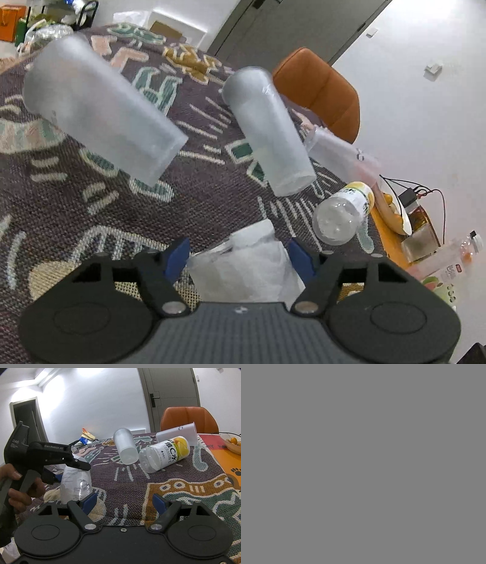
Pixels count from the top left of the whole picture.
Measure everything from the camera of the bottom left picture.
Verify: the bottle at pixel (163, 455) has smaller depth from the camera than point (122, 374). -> yep
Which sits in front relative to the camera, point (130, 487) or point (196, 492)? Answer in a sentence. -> Pretty sure it's point (196, 492).
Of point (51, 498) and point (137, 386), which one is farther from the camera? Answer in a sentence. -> Point (137, 386), it's more distant.
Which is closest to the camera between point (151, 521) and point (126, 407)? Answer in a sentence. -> Point (151, 521) sits closer.
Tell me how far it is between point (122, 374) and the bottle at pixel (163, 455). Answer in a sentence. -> It comes to 1.811 meters.
